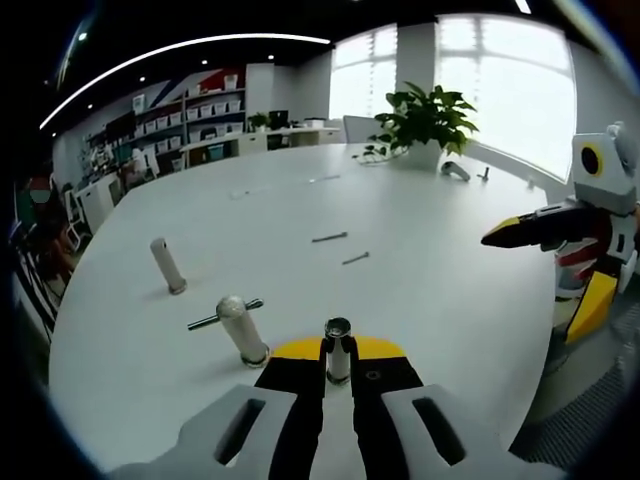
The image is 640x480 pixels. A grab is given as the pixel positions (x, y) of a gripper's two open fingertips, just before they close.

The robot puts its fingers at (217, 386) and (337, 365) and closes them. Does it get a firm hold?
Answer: No

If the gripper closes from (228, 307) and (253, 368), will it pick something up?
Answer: Yes

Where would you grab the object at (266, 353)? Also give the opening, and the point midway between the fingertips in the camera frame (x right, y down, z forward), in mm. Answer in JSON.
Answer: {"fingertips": [[222, 377], [253, 298]], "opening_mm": 71, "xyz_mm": [-68, 63, 129]}

